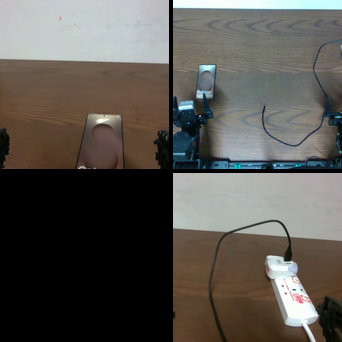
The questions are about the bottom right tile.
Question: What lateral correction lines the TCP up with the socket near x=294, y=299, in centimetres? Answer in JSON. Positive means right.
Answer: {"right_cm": 10.4}

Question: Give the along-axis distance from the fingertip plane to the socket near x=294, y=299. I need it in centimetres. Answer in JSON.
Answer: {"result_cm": 16.7}

